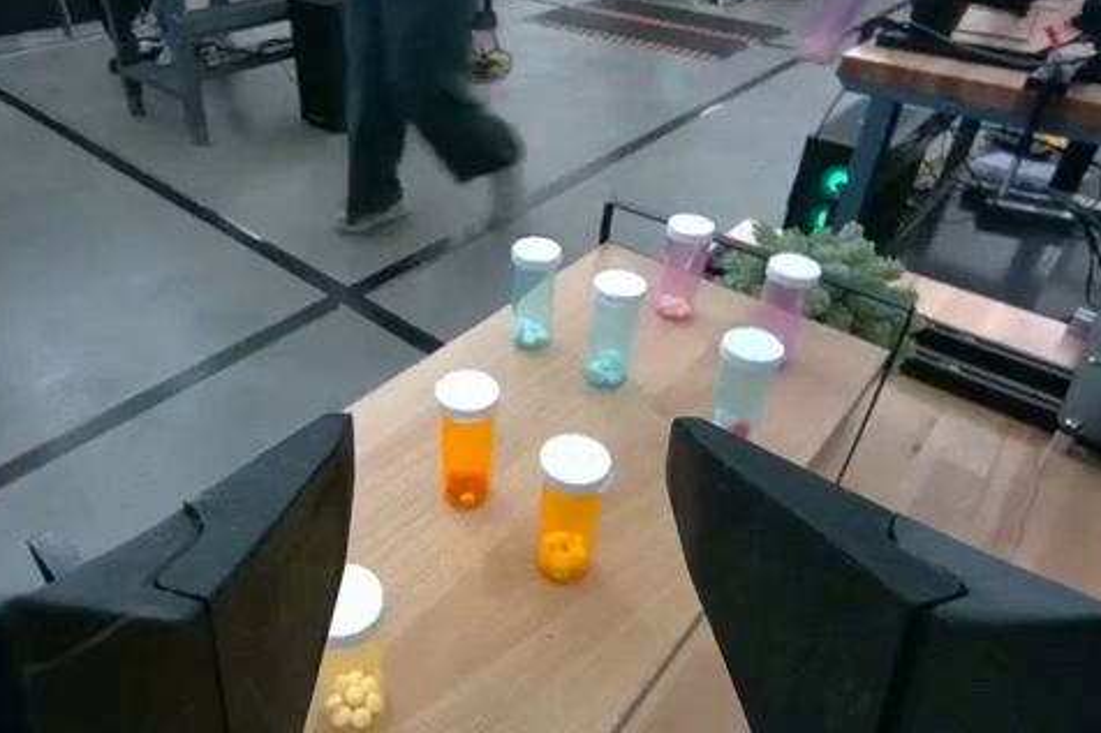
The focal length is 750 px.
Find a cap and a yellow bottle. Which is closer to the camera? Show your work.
Cap: pixel (466, 389), depth: about 31.3 cm
Yellow bottle: pixel (574, 456), depth: about 28.2 cm
Compare the depths: 28.2 < 31.3
Closer: yellow bottle
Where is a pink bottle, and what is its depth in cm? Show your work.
Pixel: (692, 227)
Edge pixels: (679, 320), (692, 215)
Size in pixels = sqrt((692 - 679)^2 + (320 - 215)^2) = 106 px
True size: about 6.5 cm
Depth = focal length * true size / size in pixels = 750 * 6.5 / 106 = 46.0 cm
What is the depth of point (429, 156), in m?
3.137
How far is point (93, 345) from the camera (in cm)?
207.9
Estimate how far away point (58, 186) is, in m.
2.924
